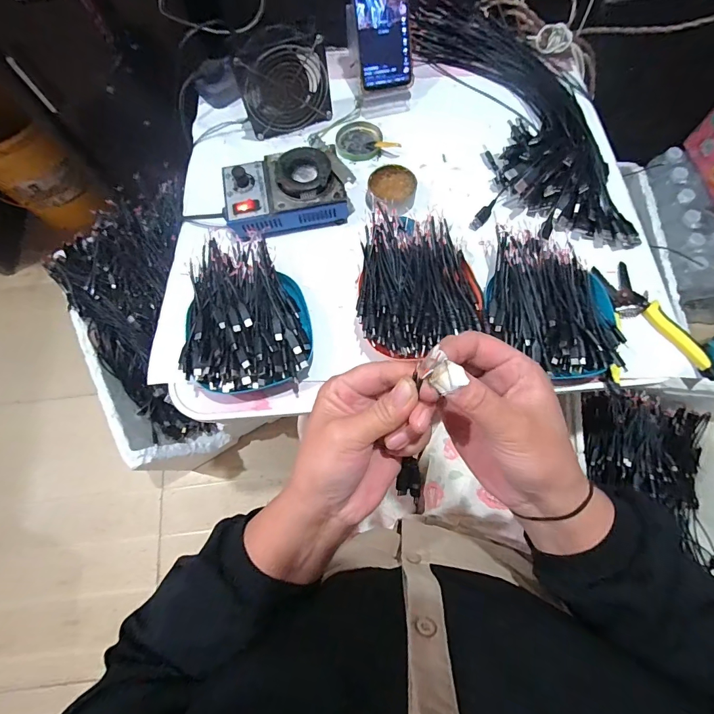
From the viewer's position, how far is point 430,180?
0.531m

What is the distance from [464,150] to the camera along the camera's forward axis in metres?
0.539

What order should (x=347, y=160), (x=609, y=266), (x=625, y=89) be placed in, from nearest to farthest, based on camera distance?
1. (x=609, y=266)
2. (x=347, y=160)
3. (x=625, y=89)

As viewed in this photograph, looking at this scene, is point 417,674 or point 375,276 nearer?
point 417,674

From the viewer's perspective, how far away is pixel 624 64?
82.3 centimetres

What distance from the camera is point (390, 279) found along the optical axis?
42.5cm

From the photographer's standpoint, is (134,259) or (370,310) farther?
(134,259)

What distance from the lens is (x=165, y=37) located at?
0.553 meters

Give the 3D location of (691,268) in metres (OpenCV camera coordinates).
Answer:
(0.697, -0.184, 0.791)

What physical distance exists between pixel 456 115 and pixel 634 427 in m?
0.573

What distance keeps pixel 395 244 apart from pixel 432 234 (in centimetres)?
4.7

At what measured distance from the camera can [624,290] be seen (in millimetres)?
454

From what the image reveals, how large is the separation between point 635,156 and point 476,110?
619 millimetres

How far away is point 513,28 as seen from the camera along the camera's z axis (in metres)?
0.586

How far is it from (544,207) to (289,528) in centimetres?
47.8

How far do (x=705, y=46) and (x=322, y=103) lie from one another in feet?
2.607

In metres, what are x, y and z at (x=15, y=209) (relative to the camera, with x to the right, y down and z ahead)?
(-0.923, -0.400, 1.078)

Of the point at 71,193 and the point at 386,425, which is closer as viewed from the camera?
the point at 386,425

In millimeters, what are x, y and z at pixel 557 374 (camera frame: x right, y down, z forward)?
(218, 18, 419)

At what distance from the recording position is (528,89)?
56.5cm

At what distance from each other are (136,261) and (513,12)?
2.533 ft

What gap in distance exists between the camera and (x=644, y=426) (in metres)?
0.635

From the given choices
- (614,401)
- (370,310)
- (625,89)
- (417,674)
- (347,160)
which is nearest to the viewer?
(417,674)
